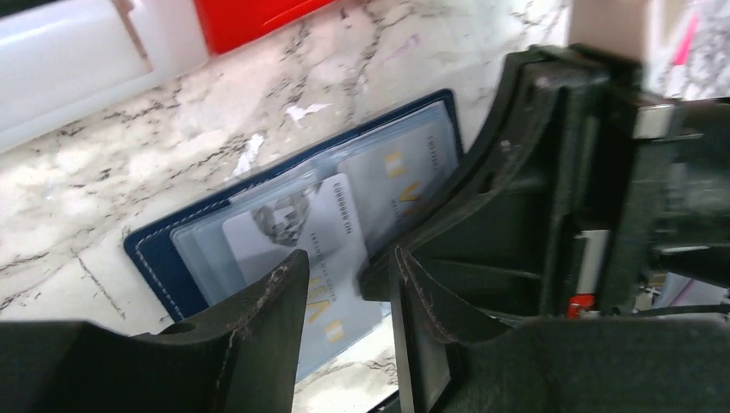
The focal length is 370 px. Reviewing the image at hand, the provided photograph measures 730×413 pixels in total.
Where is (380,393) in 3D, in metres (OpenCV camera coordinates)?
(0.007, 0.110, 0.223)

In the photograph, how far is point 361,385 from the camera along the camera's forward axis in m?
0.21

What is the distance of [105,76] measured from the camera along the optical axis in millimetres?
91

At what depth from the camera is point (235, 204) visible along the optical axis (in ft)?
0.49

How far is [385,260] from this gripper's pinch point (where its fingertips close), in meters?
0.03

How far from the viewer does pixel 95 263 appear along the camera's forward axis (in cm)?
12.8

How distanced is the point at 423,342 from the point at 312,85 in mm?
120

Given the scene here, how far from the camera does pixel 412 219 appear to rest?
192 mm

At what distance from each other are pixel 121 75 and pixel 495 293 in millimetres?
156

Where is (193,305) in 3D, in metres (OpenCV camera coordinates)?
(-0.070, 0.038, 0.149)

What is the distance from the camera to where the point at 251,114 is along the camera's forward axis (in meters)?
0.14

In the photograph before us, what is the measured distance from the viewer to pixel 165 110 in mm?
129

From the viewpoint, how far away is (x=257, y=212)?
151 mm

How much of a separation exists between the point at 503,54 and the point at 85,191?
0.688 ft

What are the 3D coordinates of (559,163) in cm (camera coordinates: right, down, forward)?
(6.3, -1.6, 12.1)

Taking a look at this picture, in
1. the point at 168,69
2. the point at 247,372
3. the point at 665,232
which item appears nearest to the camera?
the point at 247,372

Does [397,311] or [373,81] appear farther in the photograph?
[373,81]

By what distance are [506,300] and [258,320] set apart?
0.12m

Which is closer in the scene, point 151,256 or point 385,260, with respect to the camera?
point 151,256

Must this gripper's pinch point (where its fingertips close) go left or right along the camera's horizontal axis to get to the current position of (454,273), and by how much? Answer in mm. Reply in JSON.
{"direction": "right", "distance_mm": 45}

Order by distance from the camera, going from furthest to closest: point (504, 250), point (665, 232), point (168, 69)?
point (504, 250), point (665, 232), point (168, 69)

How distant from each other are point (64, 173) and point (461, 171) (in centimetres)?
14.6

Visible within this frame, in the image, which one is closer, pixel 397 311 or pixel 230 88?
pixel 397 311

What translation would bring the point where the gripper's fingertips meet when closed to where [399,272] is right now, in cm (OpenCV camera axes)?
(1.7, 0.1, -3.2)

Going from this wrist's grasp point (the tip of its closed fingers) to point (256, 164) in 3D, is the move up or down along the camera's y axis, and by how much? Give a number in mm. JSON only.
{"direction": "up", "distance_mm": 37}

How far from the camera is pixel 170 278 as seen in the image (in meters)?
0.14

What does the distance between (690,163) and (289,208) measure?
144mm
